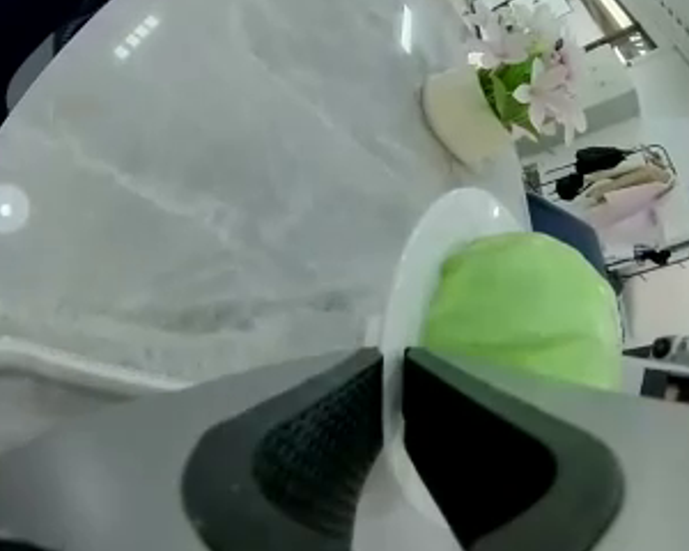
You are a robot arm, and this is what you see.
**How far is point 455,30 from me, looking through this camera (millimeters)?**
598 millimeters.

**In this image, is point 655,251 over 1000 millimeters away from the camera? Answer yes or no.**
Yes.

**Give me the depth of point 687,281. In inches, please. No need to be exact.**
97 inches from the camera.

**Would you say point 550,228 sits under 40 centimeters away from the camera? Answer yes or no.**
No.

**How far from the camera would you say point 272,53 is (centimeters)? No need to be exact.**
Approximately 23 centimeters.

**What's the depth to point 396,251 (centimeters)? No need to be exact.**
Its depth is about 30 centimeters.

